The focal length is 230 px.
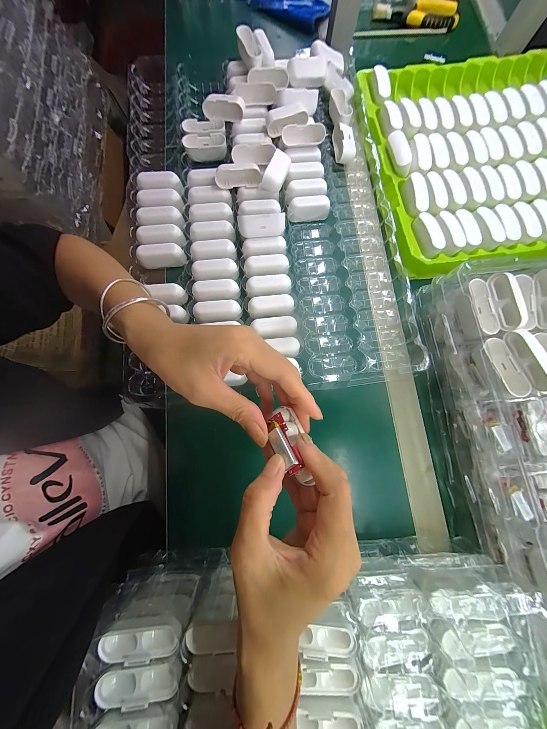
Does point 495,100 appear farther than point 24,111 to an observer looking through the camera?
No

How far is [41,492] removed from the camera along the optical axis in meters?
0.204

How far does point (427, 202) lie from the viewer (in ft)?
1.121

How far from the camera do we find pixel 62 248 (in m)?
0.245

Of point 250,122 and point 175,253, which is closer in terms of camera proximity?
point 175,253

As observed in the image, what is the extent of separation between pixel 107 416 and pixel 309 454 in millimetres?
302

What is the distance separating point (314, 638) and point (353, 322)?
334mm

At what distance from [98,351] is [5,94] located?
0.626 metres

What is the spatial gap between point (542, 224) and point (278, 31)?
23.74 inches

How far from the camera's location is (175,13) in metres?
0.470

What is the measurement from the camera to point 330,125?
39.8 centimetres

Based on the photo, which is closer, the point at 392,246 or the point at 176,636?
the point at 176,636

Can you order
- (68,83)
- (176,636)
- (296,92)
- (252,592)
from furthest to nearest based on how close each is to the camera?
(68,83)
(296,92)
(176,636)
(252,592)

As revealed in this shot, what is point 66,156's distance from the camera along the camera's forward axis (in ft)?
2.081

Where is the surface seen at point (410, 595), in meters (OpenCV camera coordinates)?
(0.132, 0.224, 0.225)

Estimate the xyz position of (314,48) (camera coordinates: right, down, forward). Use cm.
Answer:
(6.6, -51.5, 37.9)

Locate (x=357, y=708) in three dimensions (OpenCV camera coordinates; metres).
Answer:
(0.069, 0.280, 0.190)

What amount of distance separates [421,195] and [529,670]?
536 mm

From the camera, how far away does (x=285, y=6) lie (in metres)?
0.450

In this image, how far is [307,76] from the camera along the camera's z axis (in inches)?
14.82

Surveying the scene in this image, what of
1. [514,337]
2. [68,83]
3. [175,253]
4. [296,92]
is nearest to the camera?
[514,337]

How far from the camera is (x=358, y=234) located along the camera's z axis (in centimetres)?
36.5

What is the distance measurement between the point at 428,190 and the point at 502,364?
276mm
